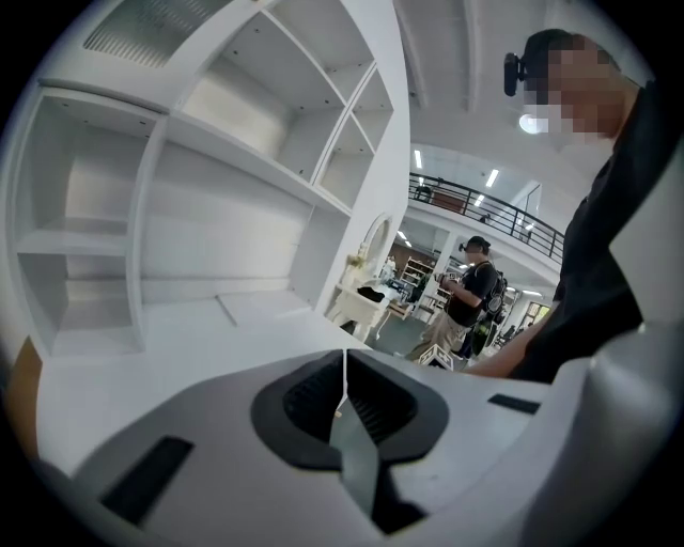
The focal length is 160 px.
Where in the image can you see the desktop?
(161, 342)

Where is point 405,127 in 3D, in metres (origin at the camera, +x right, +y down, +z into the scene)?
(0.617, -1.430, 1.204)

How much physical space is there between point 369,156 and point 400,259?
5044mm

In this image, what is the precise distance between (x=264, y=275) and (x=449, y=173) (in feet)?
20.174

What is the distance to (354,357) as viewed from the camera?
9.6 centimetres

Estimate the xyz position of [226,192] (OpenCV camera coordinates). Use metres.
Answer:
(-0.402, -0.278, 0.454)

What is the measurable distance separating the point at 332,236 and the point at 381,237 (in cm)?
133.5

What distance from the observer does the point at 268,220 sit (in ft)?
2.129

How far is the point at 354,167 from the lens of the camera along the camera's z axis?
26.97 inches

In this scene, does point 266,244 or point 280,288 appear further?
point 280,288

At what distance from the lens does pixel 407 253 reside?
5.198m

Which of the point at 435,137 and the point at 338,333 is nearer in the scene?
the point at 338,333

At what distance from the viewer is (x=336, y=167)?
733mm

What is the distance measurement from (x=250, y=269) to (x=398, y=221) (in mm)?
2071

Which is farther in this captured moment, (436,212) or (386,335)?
(436,212)

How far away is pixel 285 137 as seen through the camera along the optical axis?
510 millimetres

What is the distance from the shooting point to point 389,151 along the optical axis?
3.809 feet

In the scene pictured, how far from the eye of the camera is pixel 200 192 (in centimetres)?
38.4
